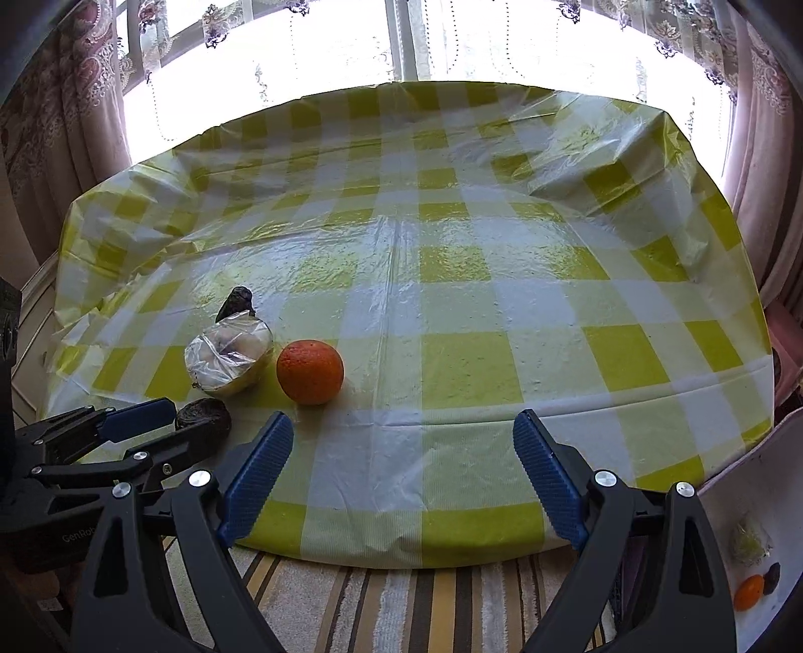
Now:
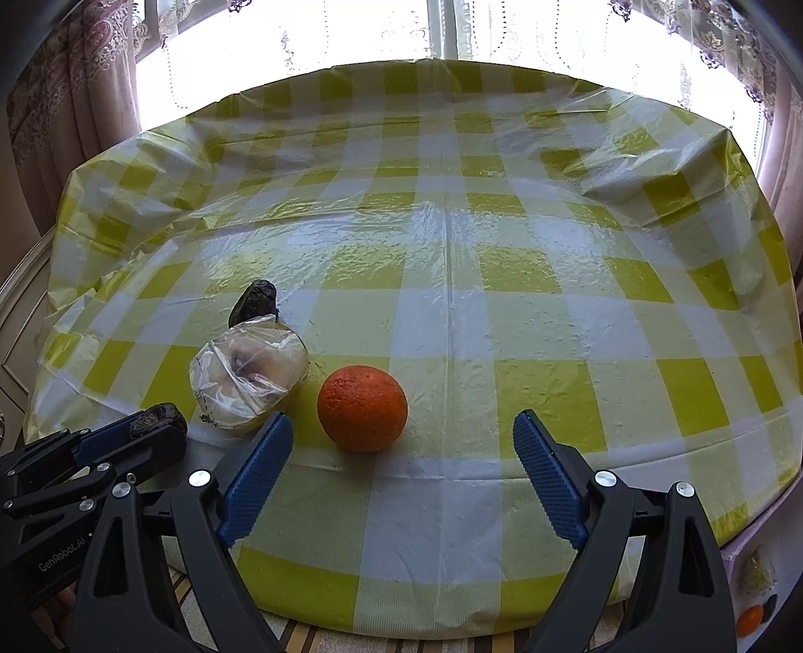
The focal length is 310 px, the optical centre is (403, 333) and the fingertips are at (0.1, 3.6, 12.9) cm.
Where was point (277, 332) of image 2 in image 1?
[250, 322]
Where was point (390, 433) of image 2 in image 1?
[327, 385]
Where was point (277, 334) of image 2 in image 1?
[250, 323]
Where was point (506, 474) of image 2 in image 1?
[426, 421]
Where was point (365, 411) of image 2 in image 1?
[306, 366]
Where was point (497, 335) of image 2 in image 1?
[427, 316]
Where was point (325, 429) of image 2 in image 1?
[282, 387]
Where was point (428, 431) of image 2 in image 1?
[364, 390]
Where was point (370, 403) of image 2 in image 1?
[310, 361]
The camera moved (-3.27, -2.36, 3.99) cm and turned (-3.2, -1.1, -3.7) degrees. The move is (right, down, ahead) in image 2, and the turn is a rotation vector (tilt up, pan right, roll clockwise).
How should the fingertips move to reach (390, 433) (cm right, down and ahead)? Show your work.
Match in image 1: (327, 385)
Lens distortion: small
Corrected for the turn = (327, 385) rotated by (3.2, 1.1, 3.7) degrees = (331, 362)
Disparity in y = 362 − 433 = -71 px
Pixels from centre = 362 − 333 = 29 px
Depth = (focal length × move down − pixels from centre × move ahead) / disparity = (310 × (-2.36) − 29 × 3.99) / (-71) = (-731.6 − 115.71) / (-71) = -847.31 / (-71) = 11.9 cm
Right of the camera ≈ -0.5 cm
Down from the camera ≈ 4.0 cm
From the fingertips = (right, down, depth) − fingertips = (-0.5, 4.0, 11.9) − (0.1, 3.6, 12.9) = (-0.6, 0.4, -1.0) cm
Between the fingers? yes
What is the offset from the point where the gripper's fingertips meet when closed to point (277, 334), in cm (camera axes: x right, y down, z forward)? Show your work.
Match in image 1: (250, 323)
Lens distortion: small
Corrected for the turn = (250, 323) rotated by (3.2, 1.1, 3.7) degrees = (258, 296)
Disparity in y = 296 − 334 = -38 px
Pixels from centre = 296 − 333 = -37 px
Depth = (focal length × move down − pixels from centre × move ahead) / disparity = (310 × (-2.36) − (-37) × 3.99) / (-38) = (-731.6 − (-147.63)) / (-38) = -583.97 / (-38) = 15.4 cm
Right of the camera ≈ -6.7 cm
Down from the camera ≈ 0.1 cm
From the fingertips = (right, down, depth) − fingertips = (-6.7, 0.1, 15.4) − (0.1, 3.6, 12.9) = (-6.8, -3.5, 2.5) cm
Between the fingers? no
